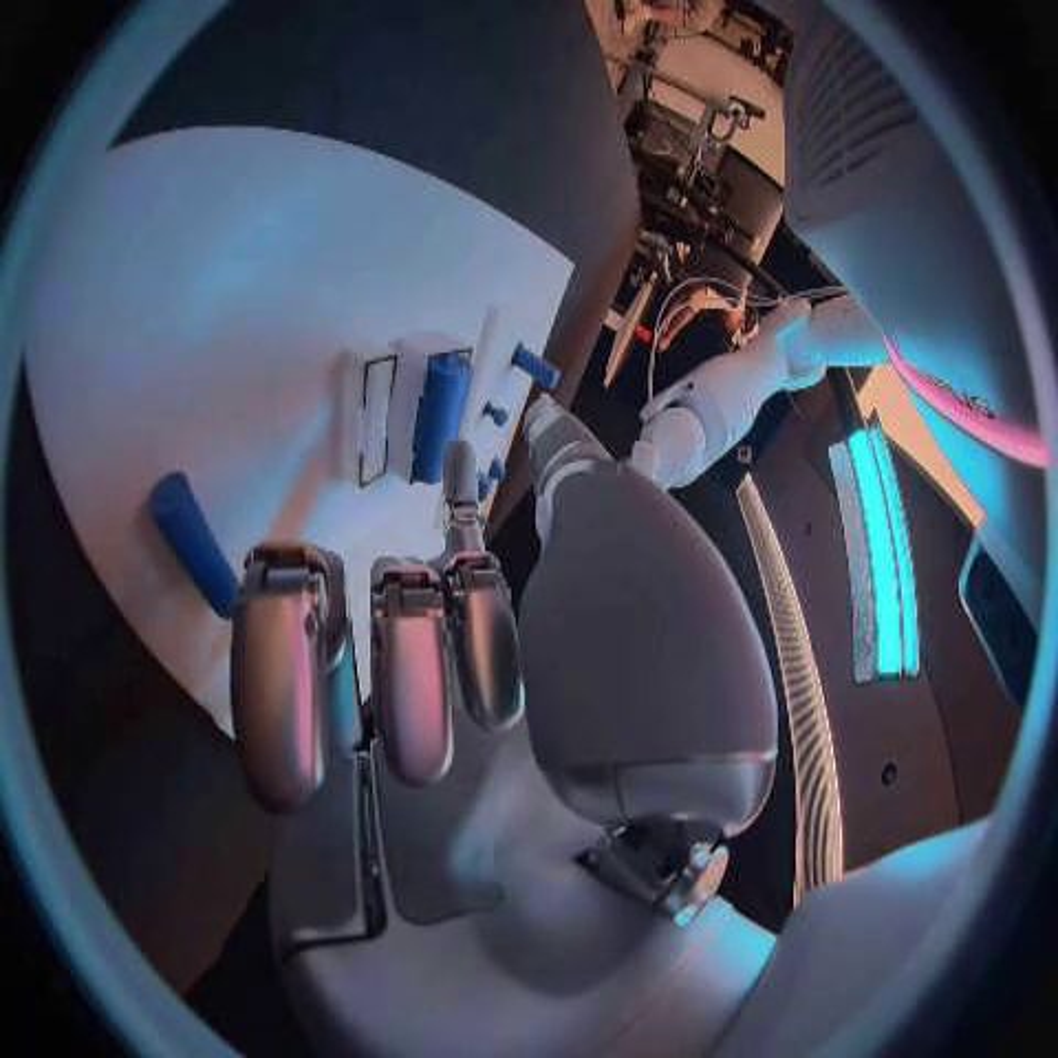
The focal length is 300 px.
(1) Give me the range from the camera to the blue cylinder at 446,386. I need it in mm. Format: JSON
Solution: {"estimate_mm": 139}
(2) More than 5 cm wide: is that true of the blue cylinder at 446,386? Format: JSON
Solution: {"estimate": false}
